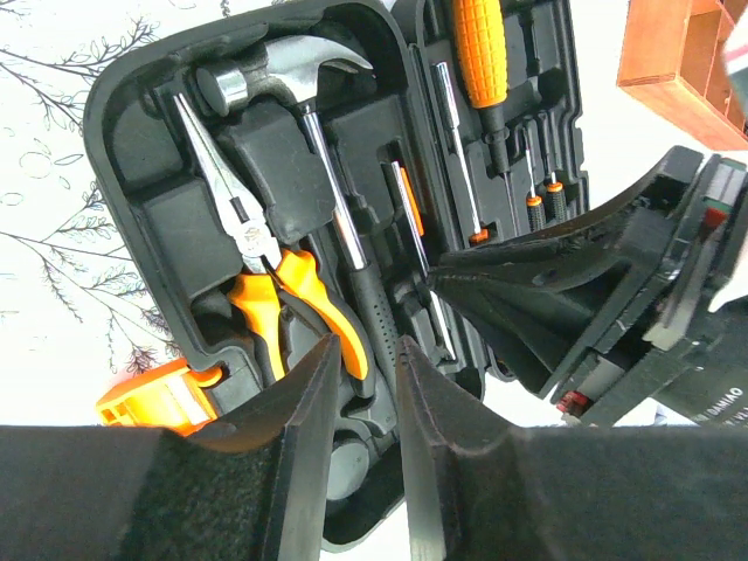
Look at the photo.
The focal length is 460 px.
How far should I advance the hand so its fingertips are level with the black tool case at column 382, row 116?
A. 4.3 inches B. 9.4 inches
A. 4.3 inches

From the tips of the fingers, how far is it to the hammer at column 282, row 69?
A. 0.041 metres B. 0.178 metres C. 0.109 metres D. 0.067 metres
C. 0.109 metres

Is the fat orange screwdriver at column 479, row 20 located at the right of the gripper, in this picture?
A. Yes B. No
A. Yes

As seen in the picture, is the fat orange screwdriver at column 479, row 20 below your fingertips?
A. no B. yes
A. no

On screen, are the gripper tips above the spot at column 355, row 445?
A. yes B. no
A. yes

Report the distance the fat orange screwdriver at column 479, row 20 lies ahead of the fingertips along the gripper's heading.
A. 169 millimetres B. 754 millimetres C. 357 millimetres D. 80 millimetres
A. 169 millimetres

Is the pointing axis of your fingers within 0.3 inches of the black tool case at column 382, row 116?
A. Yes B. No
B. No

